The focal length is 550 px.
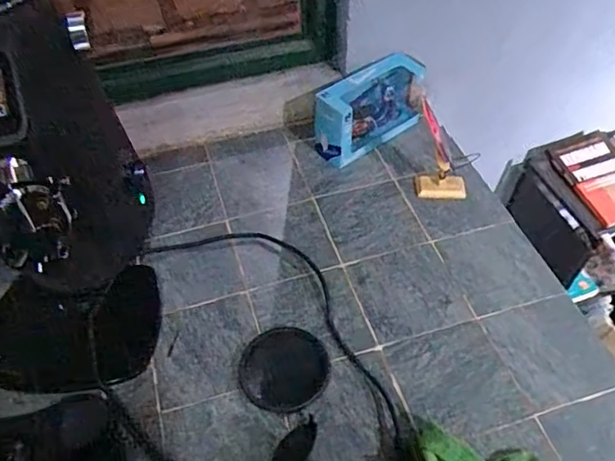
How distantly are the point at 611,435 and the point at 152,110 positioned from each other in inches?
34.58

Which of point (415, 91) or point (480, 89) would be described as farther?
point (480, 89)

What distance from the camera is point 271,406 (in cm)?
70.9

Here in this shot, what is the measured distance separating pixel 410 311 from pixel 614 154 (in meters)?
0.87

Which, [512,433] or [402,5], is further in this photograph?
[402,5]

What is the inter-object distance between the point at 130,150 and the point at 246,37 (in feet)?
1.13

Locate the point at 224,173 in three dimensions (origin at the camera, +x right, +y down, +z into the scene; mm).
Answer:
(-152, -104, 1003)

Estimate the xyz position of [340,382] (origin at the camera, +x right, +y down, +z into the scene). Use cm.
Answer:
(4.4, 20.3, 73.1)

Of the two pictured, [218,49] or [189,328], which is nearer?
[189,328]

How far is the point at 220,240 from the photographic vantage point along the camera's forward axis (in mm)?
893

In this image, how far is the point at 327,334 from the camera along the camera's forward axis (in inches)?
30.61

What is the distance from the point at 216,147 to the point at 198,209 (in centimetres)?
15.1

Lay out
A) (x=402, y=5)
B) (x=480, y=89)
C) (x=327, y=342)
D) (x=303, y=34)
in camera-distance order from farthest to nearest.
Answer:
(x=480, y=89)
(x=402, y=5)
(x=303, y=34)
(x=327, y=342)

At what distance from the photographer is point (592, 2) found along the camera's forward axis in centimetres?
129.1

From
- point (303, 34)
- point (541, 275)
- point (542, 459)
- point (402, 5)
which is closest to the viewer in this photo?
point (542, 459)

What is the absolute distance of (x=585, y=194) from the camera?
4.158ft

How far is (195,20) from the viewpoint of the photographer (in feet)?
3.35

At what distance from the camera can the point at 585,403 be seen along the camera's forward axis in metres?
0.71

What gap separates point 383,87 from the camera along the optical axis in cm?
103.2

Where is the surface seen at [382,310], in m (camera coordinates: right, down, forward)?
(0.110, 0.117, 0.804)

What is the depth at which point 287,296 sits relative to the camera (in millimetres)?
821

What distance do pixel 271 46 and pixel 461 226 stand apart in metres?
0.49

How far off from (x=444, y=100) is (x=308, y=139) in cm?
56.8
